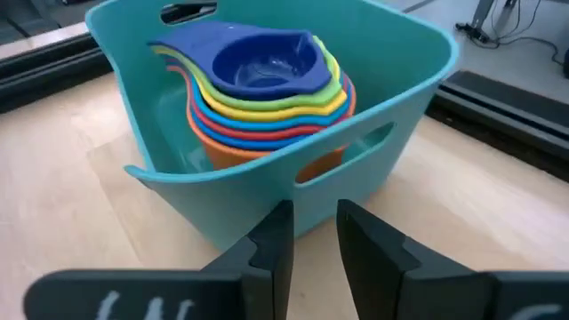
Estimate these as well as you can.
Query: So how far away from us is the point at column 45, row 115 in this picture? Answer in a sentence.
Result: The point at column 45, row 115 sits 22.8 centimeters from the camera.
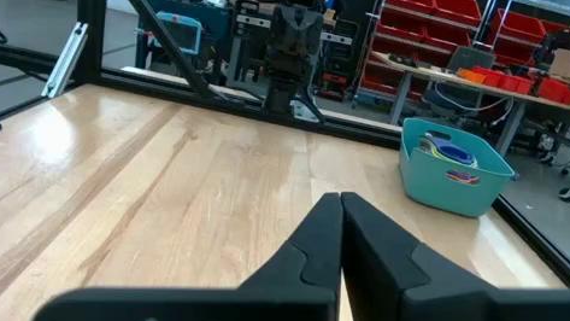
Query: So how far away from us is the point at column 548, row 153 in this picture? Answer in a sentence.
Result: The point at column 548, row 153 sits 388.3 centimeters from the camera.
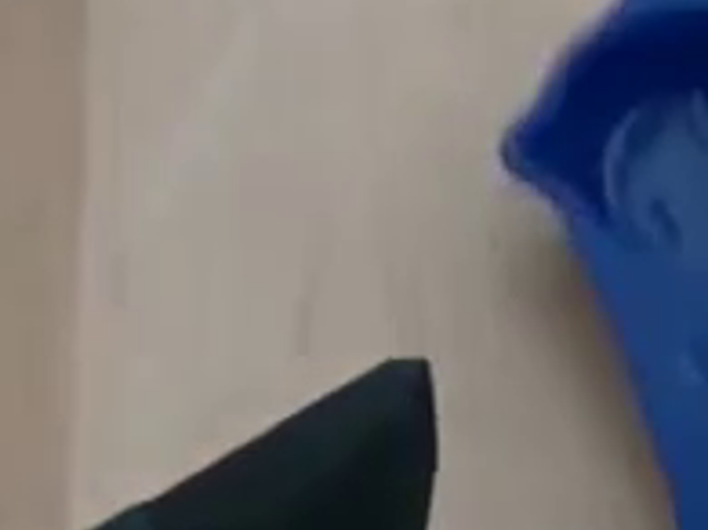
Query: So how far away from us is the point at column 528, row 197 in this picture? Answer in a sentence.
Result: The point at column 528, row 197 sits 18.4 centimeters from the camera.
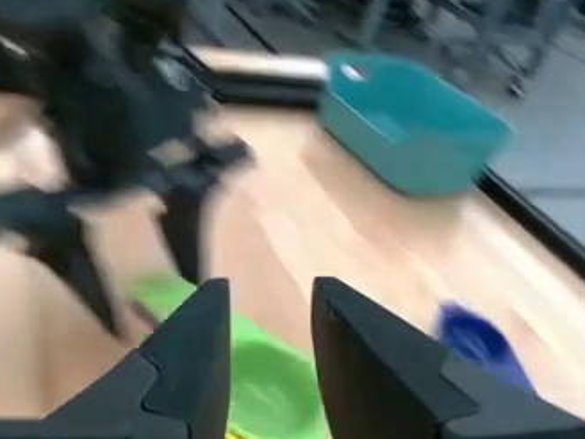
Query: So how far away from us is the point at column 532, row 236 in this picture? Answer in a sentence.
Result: The point at column 532, row 236 sits 61.1 centimeters from the camera.
